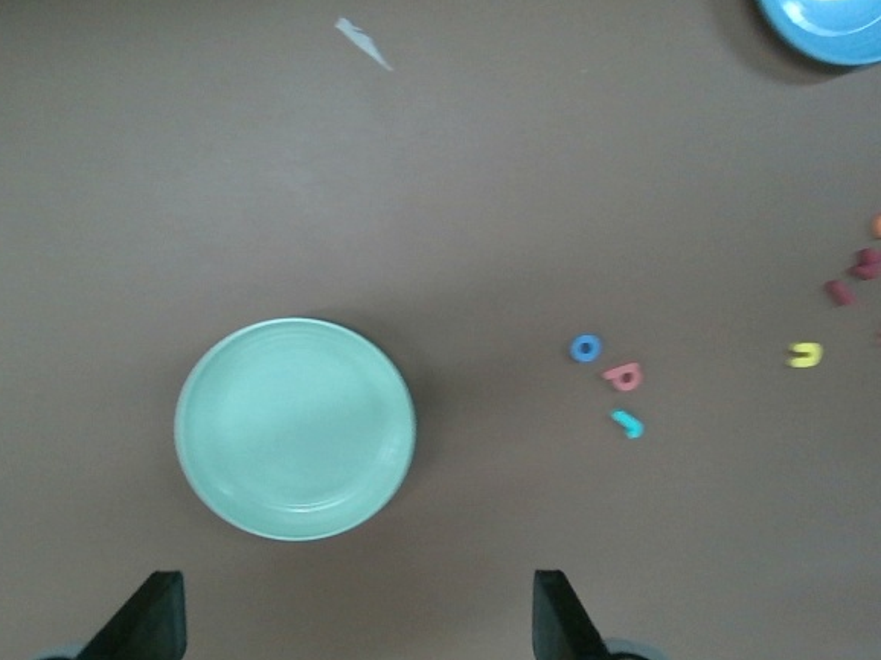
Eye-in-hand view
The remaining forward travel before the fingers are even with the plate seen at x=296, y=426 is 355 mm.
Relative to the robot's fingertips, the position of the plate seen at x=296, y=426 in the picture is higher.
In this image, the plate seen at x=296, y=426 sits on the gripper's left.
